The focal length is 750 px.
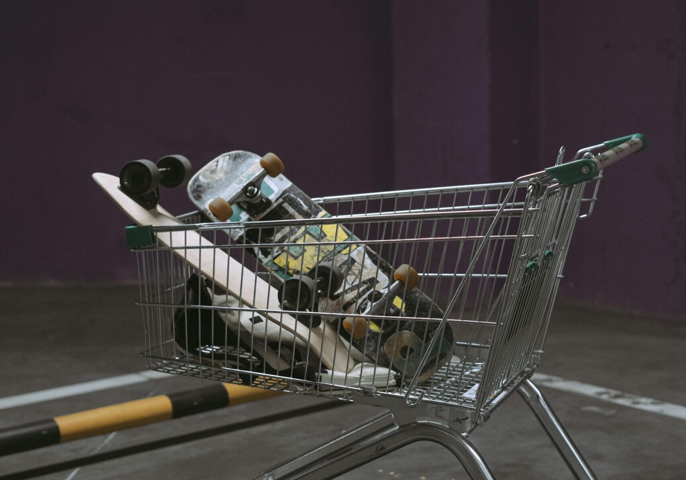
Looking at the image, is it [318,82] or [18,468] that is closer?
[18,468]

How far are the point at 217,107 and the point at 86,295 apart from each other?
1.66 meters

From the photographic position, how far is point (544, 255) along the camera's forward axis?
5.32 feet

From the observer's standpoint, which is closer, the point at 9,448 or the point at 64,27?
the point at 9,448

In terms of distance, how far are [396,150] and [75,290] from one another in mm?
2574

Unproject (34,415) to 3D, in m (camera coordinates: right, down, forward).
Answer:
(-1.15, 0.65, 2.77)

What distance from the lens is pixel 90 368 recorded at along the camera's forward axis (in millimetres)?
3445

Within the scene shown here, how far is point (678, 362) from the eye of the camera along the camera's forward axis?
3.51 m

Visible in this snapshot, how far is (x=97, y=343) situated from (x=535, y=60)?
3253 mm

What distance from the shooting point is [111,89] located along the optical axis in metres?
5.41

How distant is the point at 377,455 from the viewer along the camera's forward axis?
1495mm

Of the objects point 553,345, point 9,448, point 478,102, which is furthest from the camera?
point 478,102

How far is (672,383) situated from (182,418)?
2037mm

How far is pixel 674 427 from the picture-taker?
2.64 metres

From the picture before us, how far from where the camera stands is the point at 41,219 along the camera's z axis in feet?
18.0

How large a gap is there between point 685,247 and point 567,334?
3.03 ft

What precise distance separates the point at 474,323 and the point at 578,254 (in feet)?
12.1

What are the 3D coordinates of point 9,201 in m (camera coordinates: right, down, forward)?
(-2.42, -0.28, 5.42)

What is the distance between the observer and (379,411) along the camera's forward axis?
286 cm

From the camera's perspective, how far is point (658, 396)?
2.98m

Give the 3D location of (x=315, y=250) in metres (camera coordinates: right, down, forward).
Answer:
(-0.07, 0.03, 1.87)

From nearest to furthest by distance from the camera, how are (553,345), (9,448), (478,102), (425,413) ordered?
(425,413) → (9,448) → (553,345) → (478,102)

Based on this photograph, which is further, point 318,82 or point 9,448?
point 318,82
